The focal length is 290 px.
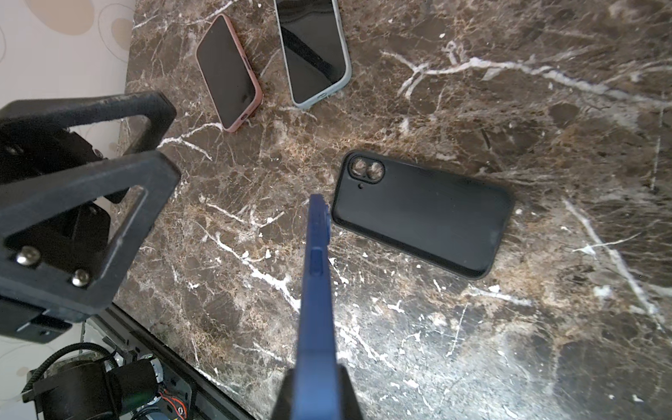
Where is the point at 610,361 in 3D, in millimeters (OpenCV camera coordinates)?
(179, 93, 196)

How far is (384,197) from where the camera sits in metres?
0.277

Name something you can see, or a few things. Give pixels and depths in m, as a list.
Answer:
- blue phone (316, 276): 0.085 m
- black case (422, 214): 0.258 m
- table (550, 364): 0.210 m
- pink phone (229, 72): 0.382 m
- grey-blue phone (311, 33): 0.318 m

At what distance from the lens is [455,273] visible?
241mm

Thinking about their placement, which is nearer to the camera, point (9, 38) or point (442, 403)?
point (442, 403)

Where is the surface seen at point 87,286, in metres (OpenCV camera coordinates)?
(-0.114, 0.033, 0.123)

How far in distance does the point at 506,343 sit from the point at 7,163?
0.327 meters

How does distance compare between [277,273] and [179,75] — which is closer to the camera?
[277,273]

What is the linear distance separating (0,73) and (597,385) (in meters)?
0.842

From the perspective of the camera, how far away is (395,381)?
26.1cm

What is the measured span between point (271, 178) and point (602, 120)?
0.297 m

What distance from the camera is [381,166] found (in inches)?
10.97

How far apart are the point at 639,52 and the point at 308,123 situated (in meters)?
0.260

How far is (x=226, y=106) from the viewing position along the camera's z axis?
1.251 ft

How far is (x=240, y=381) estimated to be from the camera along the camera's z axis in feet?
1.165

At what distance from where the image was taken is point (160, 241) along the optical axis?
46.2 cm

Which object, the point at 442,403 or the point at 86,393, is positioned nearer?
the point at 442,403

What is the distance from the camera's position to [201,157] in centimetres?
41.9
